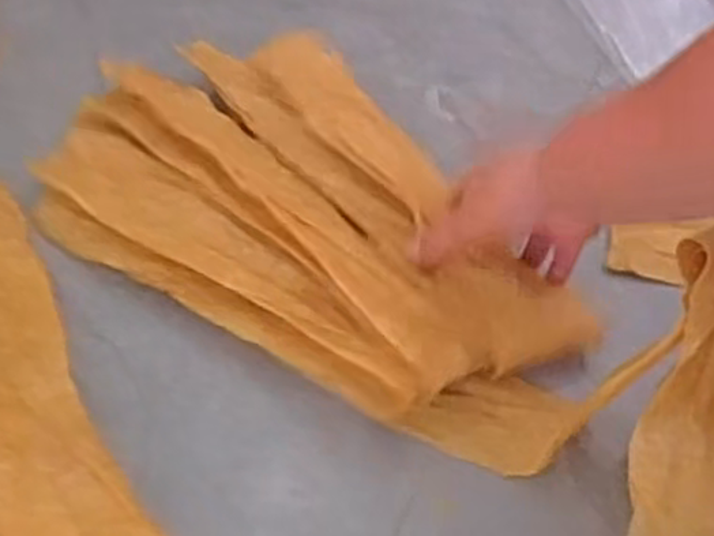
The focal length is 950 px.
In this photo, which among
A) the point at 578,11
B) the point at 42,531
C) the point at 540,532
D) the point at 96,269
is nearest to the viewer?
the point at 42,531

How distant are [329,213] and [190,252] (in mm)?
97

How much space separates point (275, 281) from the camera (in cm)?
60.5

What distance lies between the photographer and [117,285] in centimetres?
63.3

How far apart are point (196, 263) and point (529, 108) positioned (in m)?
0.339

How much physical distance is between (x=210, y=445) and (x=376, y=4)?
1.620 feet

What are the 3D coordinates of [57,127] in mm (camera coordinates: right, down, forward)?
(-229, -107, 713)

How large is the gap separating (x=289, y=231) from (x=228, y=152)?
0.084 m

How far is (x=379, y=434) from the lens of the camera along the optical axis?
1.937 feet

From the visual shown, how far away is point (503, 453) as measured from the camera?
1.915ft

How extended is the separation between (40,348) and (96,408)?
0.050 m

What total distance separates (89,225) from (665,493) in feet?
1.300

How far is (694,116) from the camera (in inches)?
15.82

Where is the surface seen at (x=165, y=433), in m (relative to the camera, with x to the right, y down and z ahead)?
(-0.113, 0.097, 0.559)

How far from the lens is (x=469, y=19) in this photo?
2.927 feet

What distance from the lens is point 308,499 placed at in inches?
21.73

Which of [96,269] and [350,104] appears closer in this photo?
[96,269]

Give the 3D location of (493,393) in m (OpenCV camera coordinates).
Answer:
(0.085, 0.078, 0.610)

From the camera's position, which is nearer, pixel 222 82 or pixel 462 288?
pixel 462 288

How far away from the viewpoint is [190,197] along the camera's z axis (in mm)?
649

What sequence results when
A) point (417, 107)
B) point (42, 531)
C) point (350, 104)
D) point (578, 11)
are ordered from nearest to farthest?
point (42, 531), point (350, 104), point (417, 107), point (578, 11)

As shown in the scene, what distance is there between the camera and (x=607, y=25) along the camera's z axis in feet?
2.838
